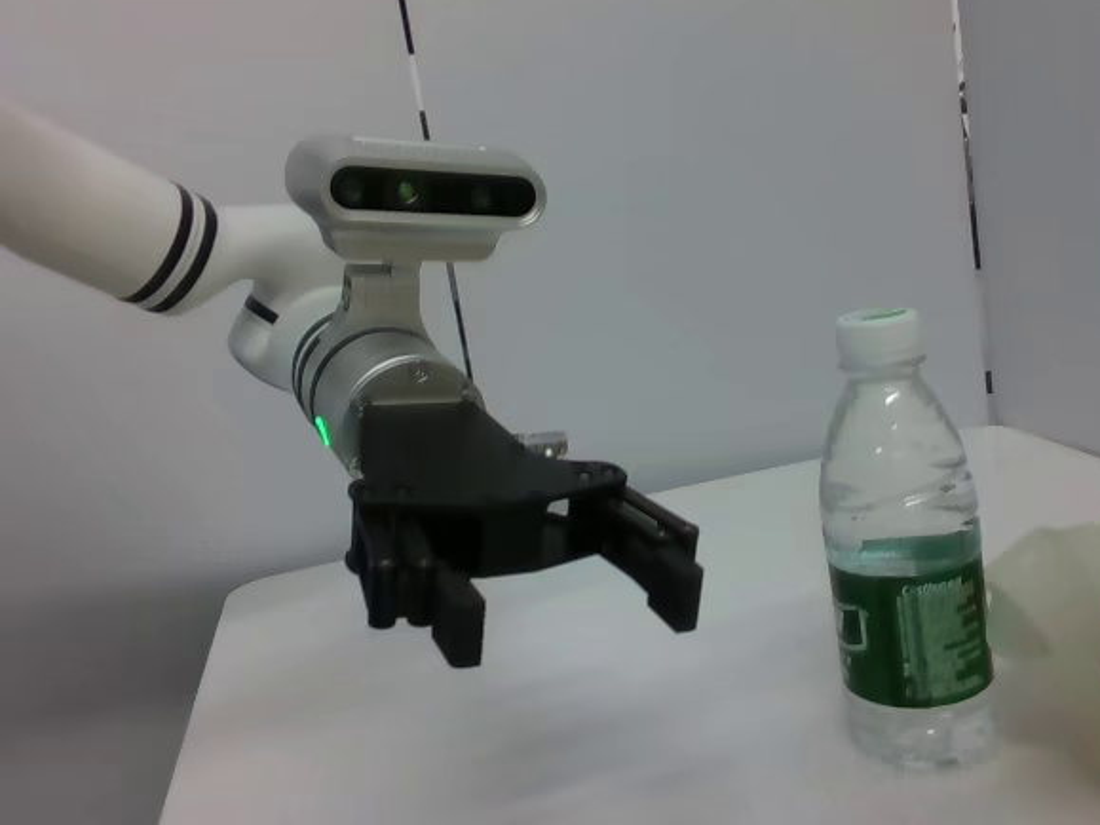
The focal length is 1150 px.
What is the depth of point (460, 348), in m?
0.850
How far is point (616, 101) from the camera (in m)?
0.836
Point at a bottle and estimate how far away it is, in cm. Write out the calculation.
Location: (897, 491)
Edges: (827, 548), (978, 530)
Size in pixels = sqrt((978 - 827)^2 + (548 - 530)^2) = 152 px
Real size: about 5.7 cm
Distance from the camera = focal length * real size / size in pixels = 1150 * 5.7 / 152 = 43.1 cm
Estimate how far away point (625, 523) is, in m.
0.375
